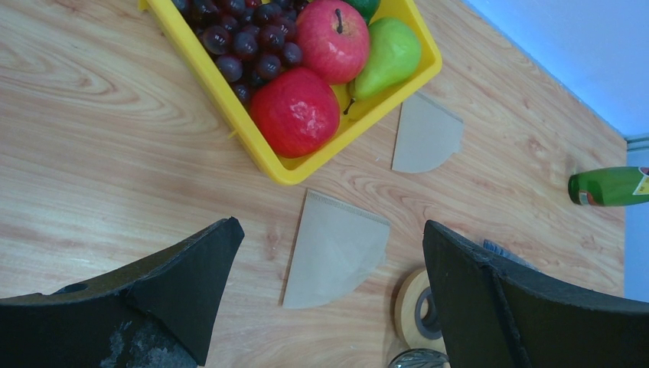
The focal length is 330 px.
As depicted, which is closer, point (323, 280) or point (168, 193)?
point (168, 193)

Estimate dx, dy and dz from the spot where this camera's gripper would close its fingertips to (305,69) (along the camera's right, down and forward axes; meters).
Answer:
(-0.020, -0.116, 0.129)

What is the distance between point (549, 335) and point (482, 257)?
36 millimetres

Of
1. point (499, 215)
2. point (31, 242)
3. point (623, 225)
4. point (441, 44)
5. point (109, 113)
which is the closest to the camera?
point (31, 242)

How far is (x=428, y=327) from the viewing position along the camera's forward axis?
1.262ft

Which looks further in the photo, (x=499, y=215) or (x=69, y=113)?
(x=499, y=215)

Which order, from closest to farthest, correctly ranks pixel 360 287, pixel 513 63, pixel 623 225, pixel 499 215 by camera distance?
pixel 360 287, pixel 499 215, pixel 513 63, pixel 623 225

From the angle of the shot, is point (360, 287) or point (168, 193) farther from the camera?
point (360, 287)

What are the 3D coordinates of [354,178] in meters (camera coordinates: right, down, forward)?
(0.027, -0.010, 0.374)

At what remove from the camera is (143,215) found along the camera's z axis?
0.877 ft

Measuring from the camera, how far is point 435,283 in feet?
0.43

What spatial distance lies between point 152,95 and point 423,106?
1.043 feet

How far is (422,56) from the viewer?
1.221 feet

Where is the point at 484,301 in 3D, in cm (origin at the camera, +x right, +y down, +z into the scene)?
(4.2, 3.2, 9.1)

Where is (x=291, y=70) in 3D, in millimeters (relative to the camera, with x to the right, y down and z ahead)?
(-32, -95, 271)

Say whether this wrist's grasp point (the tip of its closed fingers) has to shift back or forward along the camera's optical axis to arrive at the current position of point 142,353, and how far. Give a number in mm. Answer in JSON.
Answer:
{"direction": "back", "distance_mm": 73}

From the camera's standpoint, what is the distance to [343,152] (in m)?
0.37

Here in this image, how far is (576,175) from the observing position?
0.61 m

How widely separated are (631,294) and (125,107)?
38.20 inches

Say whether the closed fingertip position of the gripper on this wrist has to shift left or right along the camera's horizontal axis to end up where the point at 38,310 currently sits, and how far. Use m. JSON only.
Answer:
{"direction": "left", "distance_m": 0.043}

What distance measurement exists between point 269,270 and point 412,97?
278 mm

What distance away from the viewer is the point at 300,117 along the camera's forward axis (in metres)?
0.27

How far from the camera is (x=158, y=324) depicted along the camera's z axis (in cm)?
8.4

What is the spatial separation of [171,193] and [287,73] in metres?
0.14

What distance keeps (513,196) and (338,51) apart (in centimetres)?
38.8

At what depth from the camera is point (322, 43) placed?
291mm

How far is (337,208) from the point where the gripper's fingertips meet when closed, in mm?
207
